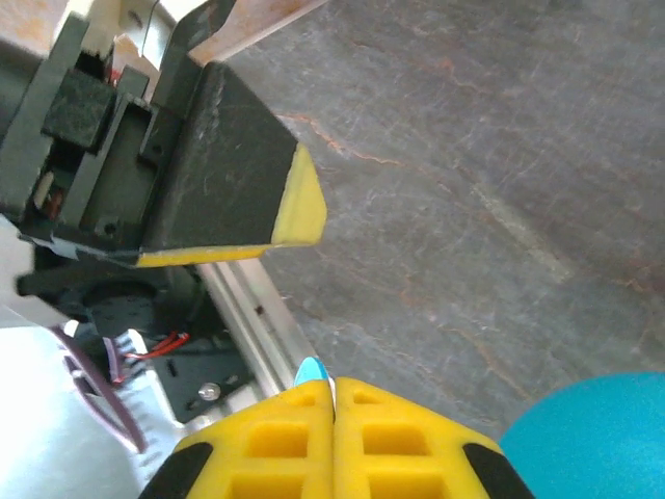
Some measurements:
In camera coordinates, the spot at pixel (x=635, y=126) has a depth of 37.0 cm.
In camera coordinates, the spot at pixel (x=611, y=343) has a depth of 30.3 cm.
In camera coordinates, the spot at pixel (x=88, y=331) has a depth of 34.2 cm.
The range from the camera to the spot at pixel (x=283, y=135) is 12.9 cm.
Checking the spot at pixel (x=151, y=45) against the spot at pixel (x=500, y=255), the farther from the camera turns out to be the spot at pixel (x=500, y=255).
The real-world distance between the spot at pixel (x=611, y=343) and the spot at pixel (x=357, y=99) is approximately 31.8 cm.
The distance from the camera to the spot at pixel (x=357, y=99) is 42.6 cm.
